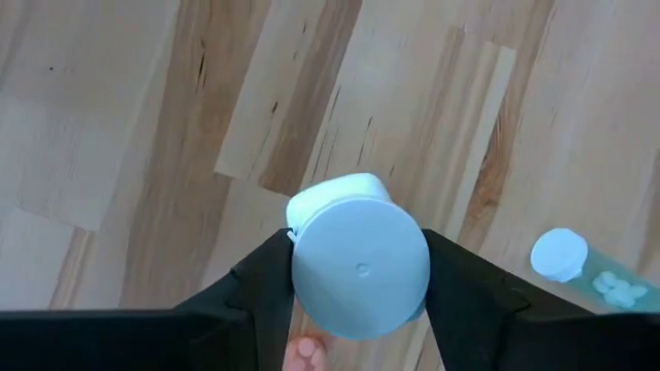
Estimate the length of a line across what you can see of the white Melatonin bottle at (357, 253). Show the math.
Physical span: about 5.1 cm
Edge pixels: (342, 177), (374, 337)
Apparent span = sqrt((374 - 342)^2 + (337 - 177)^2) = 163 px
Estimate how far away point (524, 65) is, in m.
0.179
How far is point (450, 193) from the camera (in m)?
0.177
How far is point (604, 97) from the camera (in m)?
0.182
